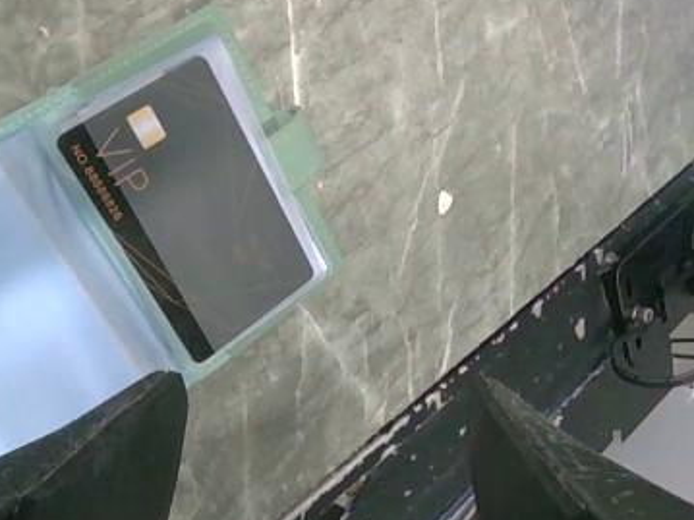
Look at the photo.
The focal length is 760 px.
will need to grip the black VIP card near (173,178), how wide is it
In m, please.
0.053 m

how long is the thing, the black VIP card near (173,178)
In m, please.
0.085 m

